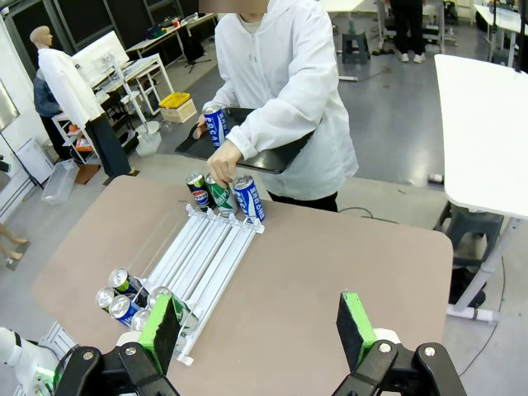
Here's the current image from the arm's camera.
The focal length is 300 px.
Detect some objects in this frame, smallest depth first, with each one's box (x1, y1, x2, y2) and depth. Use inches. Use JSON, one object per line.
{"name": "blue beverage can", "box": [109, 295, 140, 328], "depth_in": 20.3}
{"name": "black beverage can", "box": [109, 268, 148, 308], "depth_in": 23.1}
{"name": "blue beverage can", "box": [233, 176, 266, 222], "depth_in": 27.3}
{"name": "black beverage can", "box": [186, 172, 216, 212], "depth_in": 30.4}
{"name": "blue beverage can", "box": [204, 105, 229, 149], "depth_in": 31.3}
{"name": "white table", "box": [435, 54, 528, 322], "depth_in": 34.8}
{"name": "black stool", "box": [433, 202, 504, 267], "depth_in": 45.1}
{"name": "mannequin", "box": [30, 26, 134, 177], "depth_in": 70.2}
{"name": "mannequin", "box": [0, 223, 28, 260], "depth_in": 88.6}
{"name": "clear plastic bin", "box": [41, 159, 79, 205], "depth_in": 108.2}
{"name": "white table", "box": [52, 54, 174, 163], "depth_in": 114.0}
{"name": "yellow box", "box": [161, 99, 197, 123], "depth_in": 123.3}
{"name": "yellow box", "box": [159, 92, 191, 109], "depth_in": 124.6}
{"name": "black stool", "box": [342, 31, 370, 64], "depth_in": 131.5}
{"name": "white table", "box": [126, 13, 217, 58], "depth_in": 140.7}

